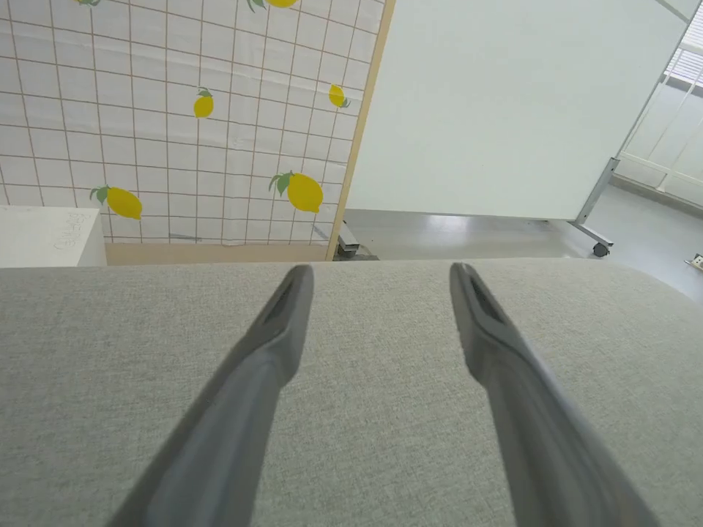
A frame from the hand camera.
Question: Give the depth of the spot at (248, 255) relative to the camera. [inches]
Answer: 32

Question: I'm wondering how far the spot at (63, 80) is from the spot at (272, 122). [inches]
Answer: 13

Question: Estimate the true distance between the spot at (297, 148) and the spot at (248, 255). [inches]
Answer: 11

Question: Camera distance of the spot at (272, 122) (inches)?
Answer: 26

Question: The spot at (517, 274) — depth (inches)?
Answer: 15

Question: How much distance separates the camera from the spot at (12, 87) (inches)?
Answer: 20

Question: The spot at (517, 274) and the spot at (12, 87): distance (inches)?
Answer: 29

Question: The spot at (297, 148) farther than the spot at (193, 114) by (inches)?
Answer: 4

